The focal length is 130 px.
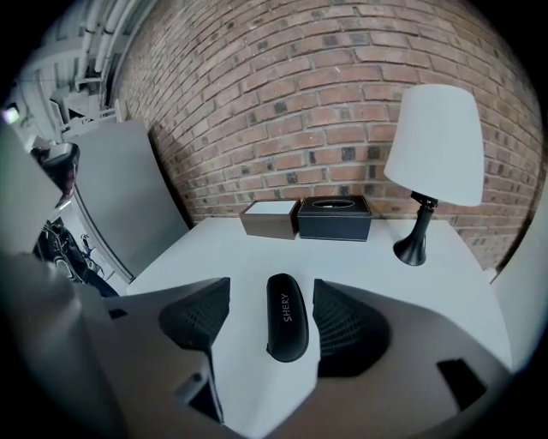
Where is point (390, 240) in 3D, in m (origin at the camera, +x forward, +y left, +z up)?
(0.305, -0.345, -0.072)

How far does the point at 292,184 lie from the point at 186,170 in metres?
0.63

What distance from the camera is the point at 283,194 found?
0.51m

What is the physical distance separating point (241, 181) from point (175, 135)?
50.3 centimetres

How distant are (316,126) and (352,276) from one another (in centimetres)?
42.3

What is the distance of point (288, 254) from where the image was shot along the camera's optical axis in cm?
37.6

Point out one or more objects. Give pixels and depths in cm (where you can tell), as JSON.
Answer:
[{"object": "lamp", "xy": [431, 154]}, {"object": "case", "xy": [287, 319]}, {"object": "black box", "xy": [335, 216], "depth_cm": 32.9}, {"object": "brown box", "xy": [269, 216], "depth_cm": 41.1}]

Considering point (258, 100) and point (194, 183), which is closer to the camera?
point (258, 100)

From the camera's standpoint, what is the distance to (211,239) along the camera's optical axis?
1.800 ft

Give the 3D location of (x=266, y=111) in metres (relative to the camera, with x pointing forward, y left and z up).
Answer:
(0.357, 0.026, 0.346)

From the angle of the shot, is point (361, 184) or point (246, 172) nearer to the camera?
point (361, 184)

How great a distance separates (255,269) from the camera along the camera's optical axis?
0.35 m

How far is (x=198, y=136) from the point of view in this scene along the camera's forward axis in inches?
19.66

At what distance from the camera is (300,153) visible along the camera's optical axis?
39.8 cm

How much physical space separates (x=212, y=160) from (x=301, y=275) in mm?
594

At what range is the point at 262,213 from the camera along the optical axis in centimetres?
42.5

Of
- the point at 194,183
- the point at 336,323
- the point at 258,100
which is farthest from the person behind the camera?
the point at 194,183

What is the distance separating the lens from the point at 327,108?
0.29 metres
